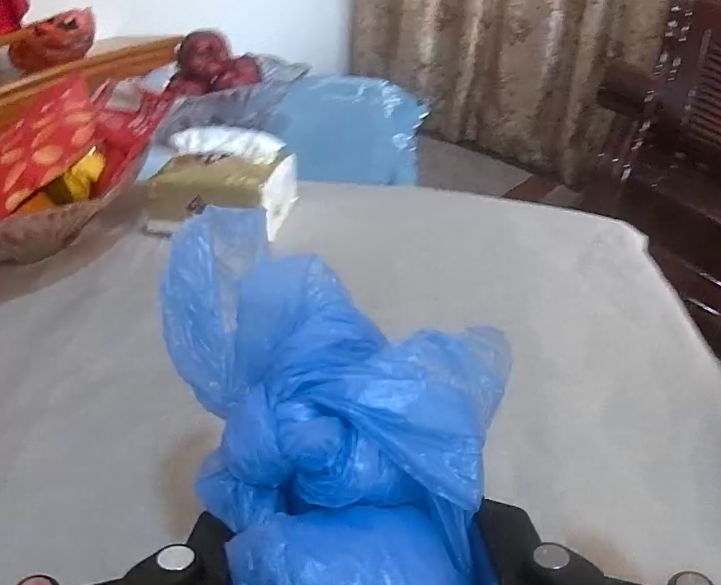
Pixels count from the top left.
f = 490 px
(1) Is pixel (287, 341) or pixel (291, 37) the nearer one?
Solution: pixel (287, 341)
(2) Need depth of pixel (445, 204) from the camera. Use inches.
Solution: approx. 18.8 inches
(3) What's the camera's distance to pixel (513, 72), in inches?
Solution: approx. 73.3 inches
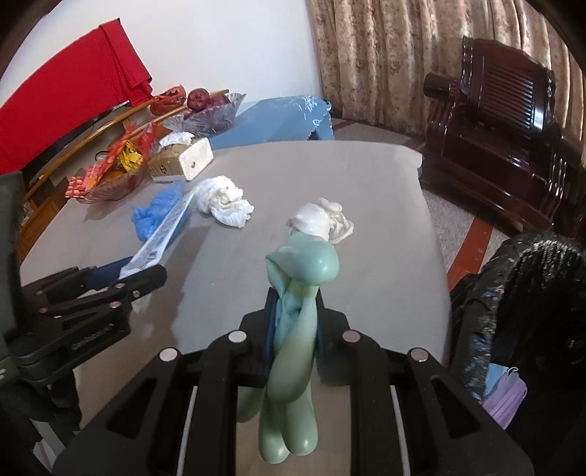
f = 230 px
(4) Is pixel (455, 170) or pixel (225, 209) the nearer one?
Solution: pixel (225, 209)
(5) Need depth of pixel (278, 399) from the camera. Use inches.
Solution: approx. 2.6 inches
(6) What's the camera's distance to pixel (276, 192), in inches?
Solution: approx. 11.4 inches
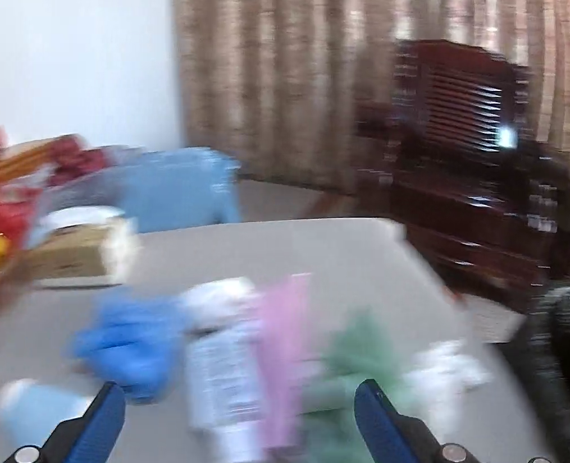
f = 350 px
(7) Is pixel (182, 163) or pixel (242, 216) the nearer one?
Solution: pixel (182, 163)
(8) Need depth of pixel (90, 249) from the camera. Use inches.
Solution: approx. 13.4 inches
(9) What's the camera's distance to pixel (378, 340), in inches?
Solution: approx. 8.7 inches
